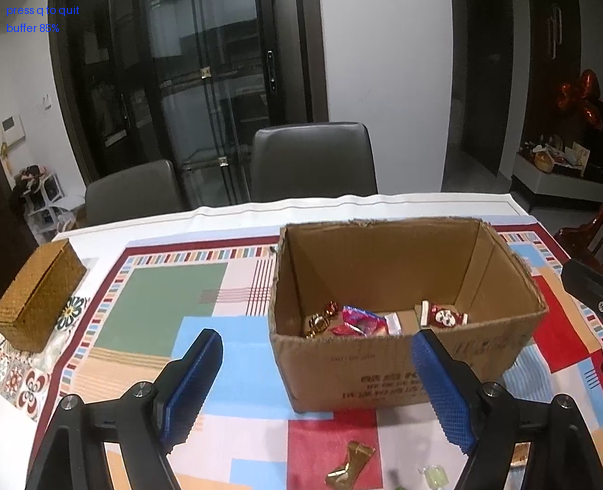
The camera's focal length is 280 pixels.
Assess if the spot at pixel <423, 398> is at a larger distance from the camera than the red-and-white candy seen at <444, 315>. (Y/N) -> N
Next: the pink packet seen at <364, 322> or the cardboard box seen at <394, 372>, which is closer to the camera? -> the cardboard box
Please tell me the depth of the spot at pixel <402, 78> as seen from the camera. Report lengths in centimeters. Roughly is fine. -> 105 cm
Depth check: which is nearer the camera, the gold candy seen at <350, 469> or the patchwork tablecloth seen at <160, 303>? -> the gold candy
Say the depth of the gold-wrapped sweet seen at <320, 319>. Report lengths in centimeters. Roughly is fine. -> 34 cm
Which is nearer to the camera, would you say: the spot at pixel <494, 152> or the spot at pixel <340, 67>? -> the spot at pixel <340, 67>
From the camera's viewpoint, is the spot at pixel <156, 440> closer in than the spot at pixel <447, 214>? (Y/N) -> Y
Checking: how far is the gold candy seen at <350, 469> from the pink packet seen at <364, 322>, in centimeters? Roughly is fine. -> 17 cm
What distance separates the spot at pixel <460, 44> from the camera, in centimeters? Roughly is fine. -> 227 cm
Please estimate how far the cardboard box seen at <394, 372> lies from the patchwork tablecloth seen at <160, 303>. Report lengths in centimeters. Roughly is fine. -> 39 cm
